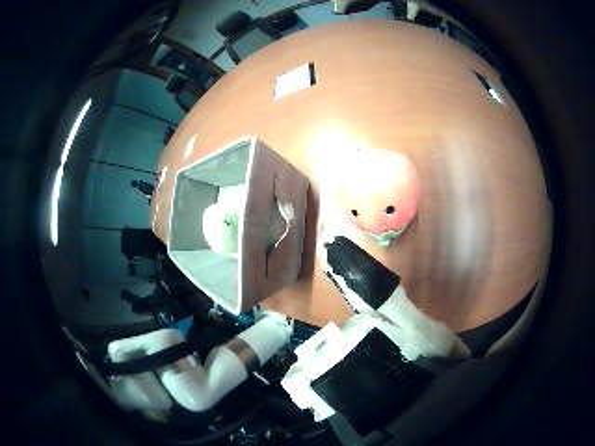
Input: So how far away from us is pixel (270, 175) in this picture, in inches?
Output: The estimated depth of pixel (270, 175) from the camera is 7 inches.
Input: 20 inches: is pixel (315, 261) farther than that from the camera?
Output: no
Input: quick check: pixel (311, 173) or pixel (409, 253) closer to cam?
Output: In this photo, of pixel (311, 173) and pixel (409, 253), the one closer to the camera is pixel (409, 253).
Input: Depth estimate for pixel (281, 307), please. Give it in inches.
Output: Pixel (281, 307) is at a depth of 12 inches.
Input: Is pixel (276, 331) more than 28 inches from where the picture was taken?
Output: no
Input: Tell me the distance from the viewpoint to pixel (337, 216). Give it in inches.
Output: The distance between the lens and pixel (337, 216) is 10 inches.
